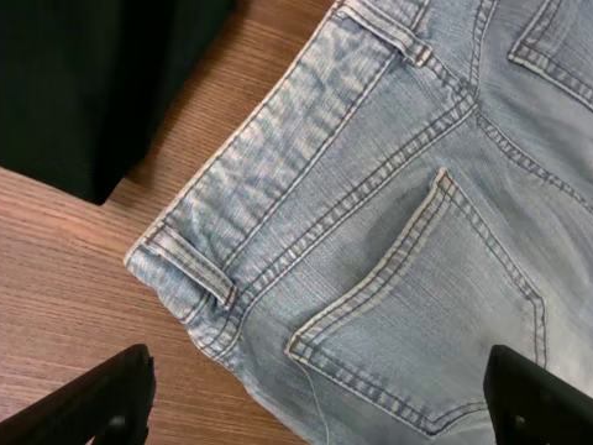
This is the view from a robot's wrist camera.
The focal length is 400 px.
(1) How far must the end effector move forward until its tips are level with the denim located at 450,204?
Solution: About 0.142 m
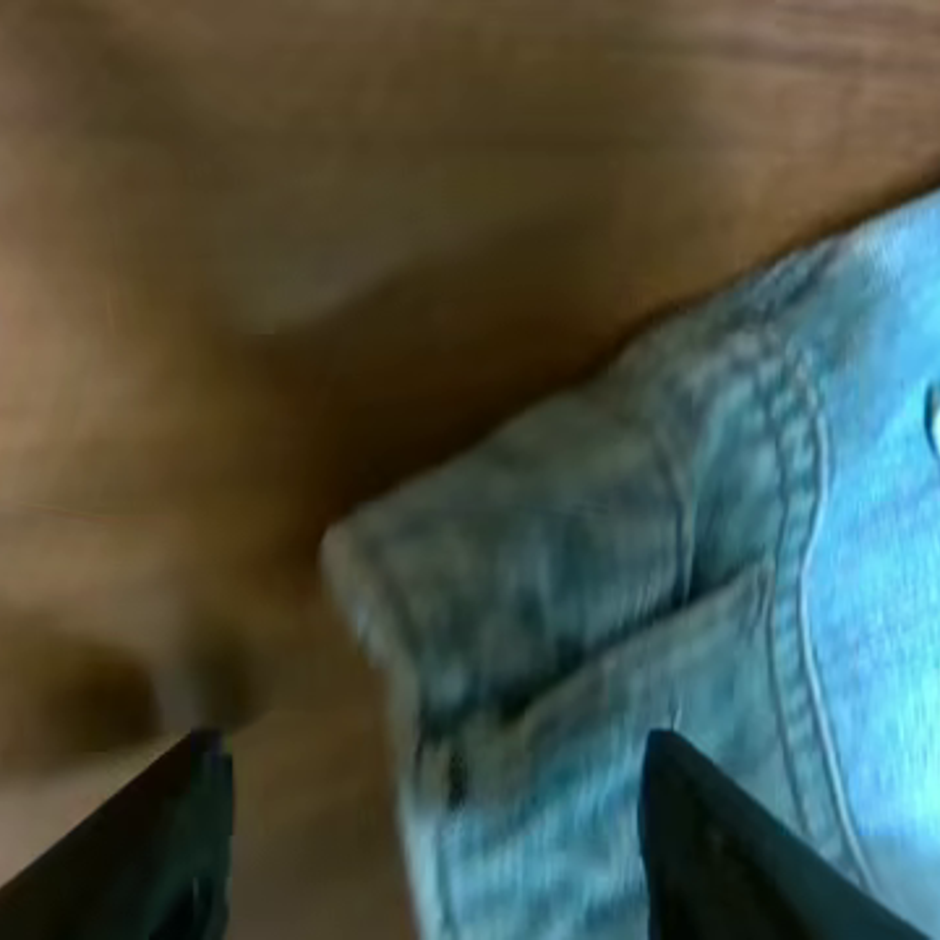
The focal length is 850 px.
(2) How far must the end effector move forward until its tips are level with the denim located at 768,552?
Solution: About 0.042 m
